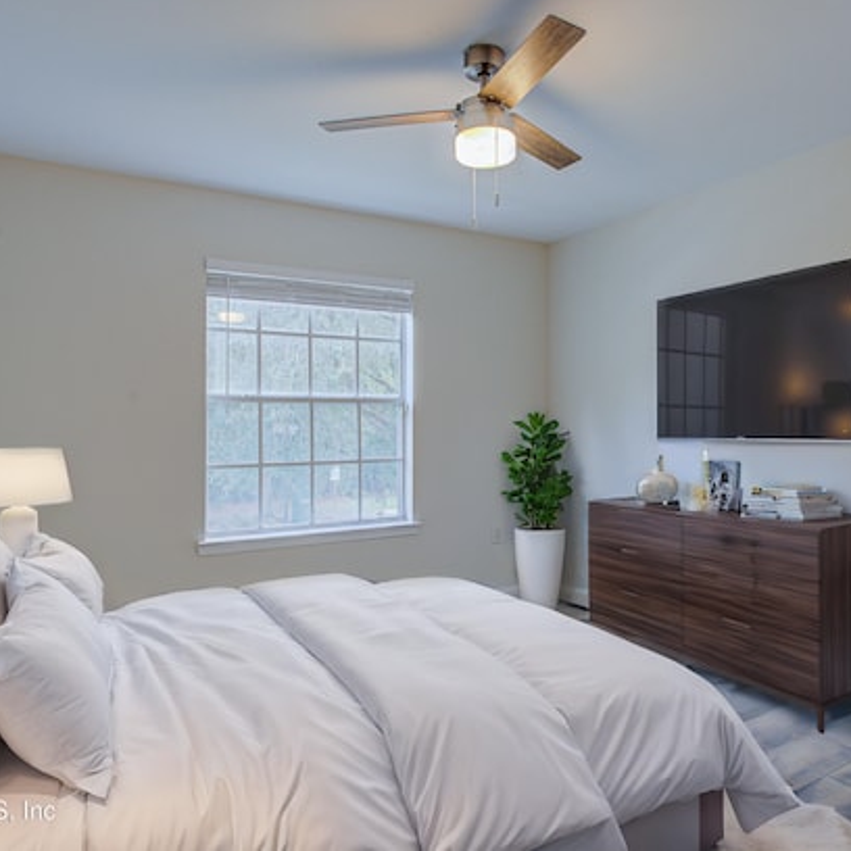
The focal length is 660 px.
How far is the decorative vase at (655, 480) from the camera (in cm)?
368.8
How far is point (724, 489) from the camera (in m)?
3.496
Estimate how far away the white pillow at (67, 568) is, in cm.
210.6
